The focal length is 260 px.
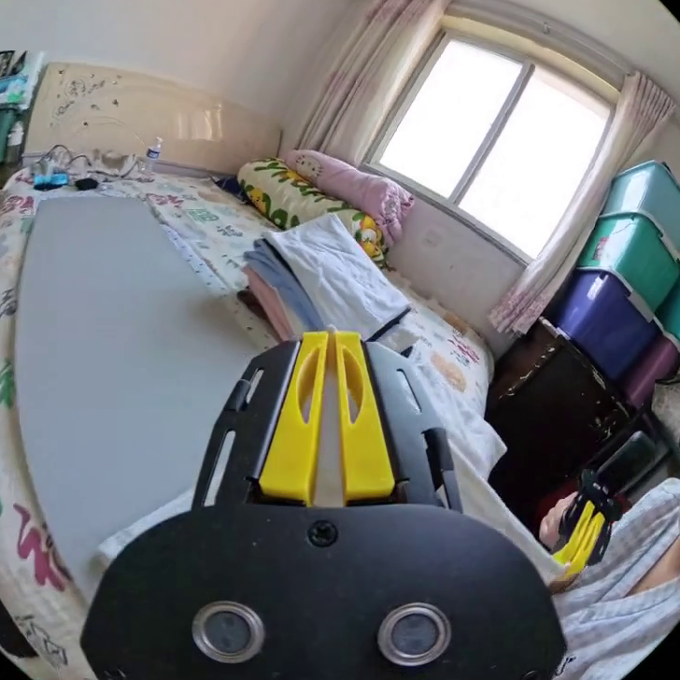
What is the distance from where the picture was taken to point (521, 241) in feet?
5.118

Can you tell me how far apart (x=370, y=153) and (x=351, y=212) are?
3.511 ft

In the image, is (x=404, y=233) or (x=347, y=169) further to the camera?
(x=404, y=233)

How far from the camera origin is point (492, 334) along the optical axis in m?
1.633

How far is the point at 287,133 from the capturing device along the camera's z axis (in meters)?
1.974

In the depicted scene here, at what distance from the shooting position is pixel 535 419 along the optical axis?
1019 mm

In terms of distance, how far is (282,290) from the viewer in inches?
24.97

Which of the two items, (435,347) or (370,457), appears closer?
(370,457)

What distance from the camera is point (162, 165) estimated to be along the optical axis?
53.59 inches

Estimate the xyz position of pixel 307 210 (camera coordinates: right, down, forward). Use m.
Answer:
(-0.179, -0.729, 1.359)

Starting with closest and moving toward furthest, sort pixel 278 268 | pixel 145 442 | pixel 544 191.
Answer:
pixel 145 442, pixel 278 268, pixel 544 191

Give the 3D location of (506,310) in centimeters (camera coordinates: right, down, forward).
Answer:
(103.6, -17.1, 142.9)

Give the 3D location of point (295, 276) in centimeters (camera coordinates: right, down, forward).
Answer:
(-10.7, -15.2, 61.3)

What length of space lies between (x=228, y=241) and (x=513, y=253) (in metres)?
1.708

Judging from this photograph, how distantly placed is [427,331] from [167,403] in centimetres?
113.6

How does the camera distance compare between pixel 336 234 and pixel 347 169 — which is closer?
pixel 336 234

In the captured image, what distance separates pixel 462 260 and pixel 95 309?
1.913 m

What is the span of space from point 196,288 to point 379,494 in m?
0.714

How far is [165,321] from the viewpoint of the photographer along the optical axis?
489mm

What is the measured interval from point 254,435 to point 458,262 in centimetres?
188.7

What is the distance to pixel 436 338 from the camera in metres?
1.224

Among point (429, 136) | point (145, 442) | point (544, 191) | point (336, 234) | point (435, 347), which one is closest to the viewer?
point (145, 442)

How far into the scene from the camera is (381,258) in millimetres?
1725
